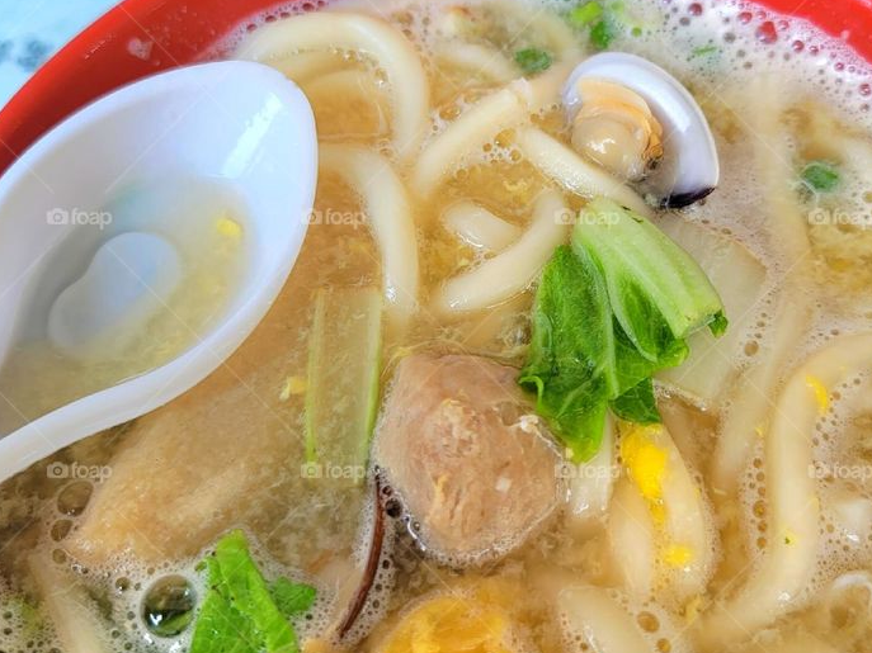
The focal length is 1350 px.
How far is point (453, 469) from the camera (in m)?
0.211
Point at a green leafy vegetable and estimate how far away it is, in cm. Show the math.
Location: (612, 322)
Endpoints: (566, 446), (650, 223)
Span in pixels = √((650 − 566)² + (446 − 223)²) = 238 px
Physical span ≈ 4.0 cm
Depth = focal length × physical span ÷ span in pixels = 1350 × 4.0 ÷ 238 = 22.7 cm
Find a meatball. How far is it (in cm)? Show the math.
Location: (466, 454)
Endpoints: (420, 353), (509, 548)
Span in pixels = √((509 − 420)² + (548 − 353)²) = 214 px
Physical span ≈ 3.4 cm
Depth = focal length × physical span ÷ span in pixels = 1350 × 3.4 ÷ 214 = 21.4 cm
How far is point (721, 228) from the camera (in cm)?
24.8
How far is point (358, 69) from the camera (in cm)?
25.5
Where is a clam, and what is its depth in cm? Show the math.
Location: (641, 128)
Endpoints: (576, 66), (708, 193)
Span in pixels = √((708 − 576)² + (193 − 66)²) = 183 px
Physical span ≈ 3.3 cm
Depth = focal length × physical span ÷ span in pixels = 1350 × 3.3 ÷ 183 = 24.3 cm
